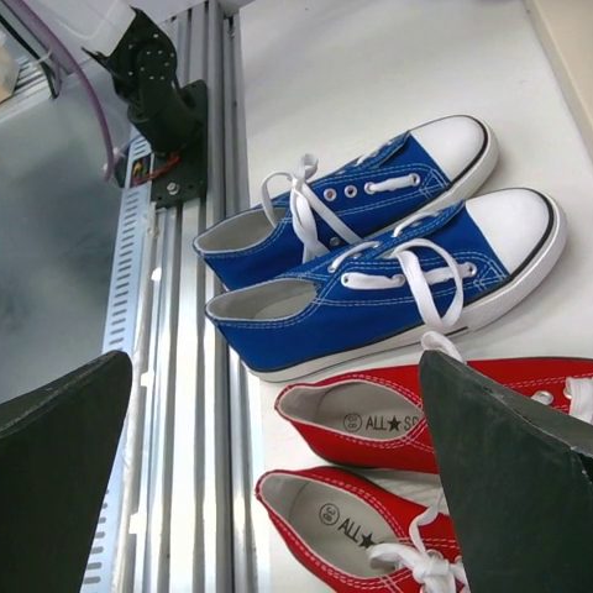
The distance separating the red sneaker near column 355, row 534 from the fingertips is 19.9 cm.
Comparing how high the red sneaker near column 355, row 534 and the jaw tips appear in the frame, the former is lower.
